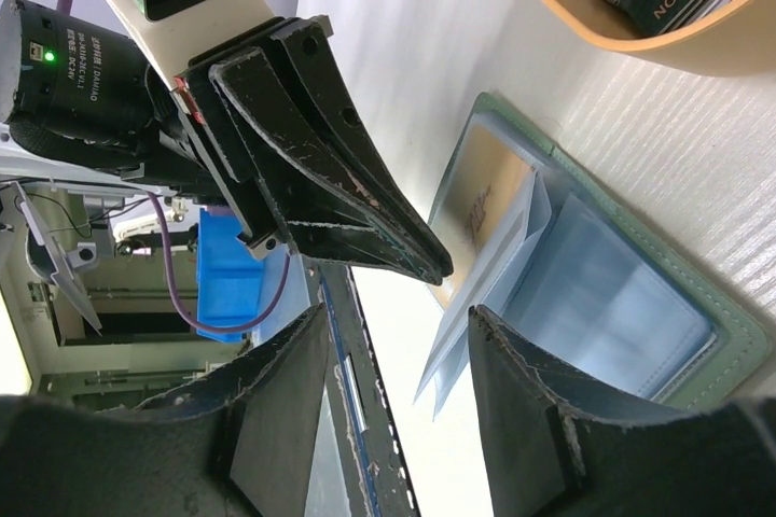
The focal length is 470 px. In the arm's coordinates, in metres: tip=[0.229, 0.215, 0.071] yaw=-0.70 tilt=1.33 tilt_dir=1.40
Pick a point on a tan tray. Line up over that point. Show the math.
Tan tray: pixel (758, 37)
Spot straight below the gripper: (538, 311)
Gap right in the picture ≈ 0.090 m
Gap up in the picture ≈ 0.053 m
Picture right, in the arm's axes = (cos(yaw), sin(yaw)) = (cos(-0.70), sin(-0.70)) = (0.765, -0.644)
Picture up, in the arm's axes = (-sin(yaw), cos(yaw)) = (0.644, 0.765)
Move = gap right * picture right + gap up * picture up = 0.090 * (0.765, -0.644) + 0.053 * (0.644, 0.765) = (0.103, -0.017) m
Target = tip + move = (0.229, 0.215) + (0.103, -0.017) = (0.332, 0.198) m
Length of the move = sqrt(0.103^2 + (-0.017)^2) = 0.104 m
Lined up already (within 0.02 m)? 0.104 >= 0.02, so no
